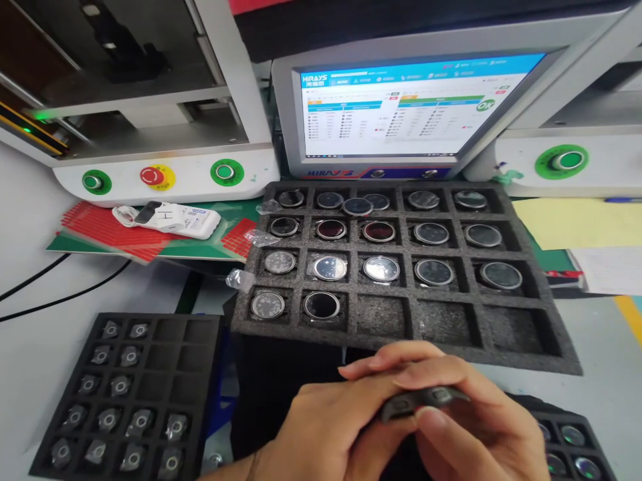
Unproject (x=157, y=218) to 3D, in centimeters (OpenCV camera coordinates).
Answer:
(-26.4, -4.7, 31.0)

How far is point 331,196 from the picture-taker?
356 millimetres

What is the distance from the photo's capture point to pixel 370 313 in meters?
0.280

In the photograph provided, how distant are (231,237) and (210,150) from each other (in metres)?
0.196

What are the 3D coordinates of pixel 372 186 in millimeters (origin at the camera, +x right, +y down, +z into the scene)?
(79, -115, 364)

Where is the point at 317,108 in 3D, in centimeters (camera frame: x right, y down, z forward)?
(-0.5, -21.4, 26.4)

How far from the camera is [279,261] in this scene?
29.6cm

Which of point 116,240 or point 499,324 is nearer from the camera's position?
point 499,324

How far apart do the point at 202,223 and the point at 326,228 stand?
20.4 centimetres

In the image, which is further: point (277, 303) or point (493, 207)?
point (493, 207)

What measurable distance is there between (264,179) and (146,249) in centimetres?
26.7

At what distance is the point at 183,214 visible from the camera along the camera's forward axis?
33.5 centimetres

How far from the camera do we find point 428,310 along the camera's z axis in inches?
11.19

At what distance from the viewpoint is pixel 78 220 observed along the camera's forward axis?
0.364m

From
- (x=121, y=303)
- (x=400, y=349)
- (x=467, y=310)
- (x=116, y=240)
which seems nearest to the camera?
(x=400, y=349)

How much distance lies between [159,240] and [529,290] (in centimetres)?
54.6

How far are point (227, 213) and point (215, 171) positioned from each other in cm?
9.7

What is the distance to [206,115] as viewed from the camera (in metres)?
0.368

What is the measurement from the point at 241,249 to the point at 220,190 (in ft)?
0.472

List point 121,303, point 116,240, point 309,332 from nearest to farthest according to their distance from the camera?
point 309,332, point 116,240, point 121,303

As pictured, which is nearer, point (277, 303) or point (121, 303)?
point (277, 303)

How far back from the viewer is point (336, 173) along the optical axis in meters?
0.379

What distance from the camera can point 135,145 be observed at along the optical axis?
1.183ft
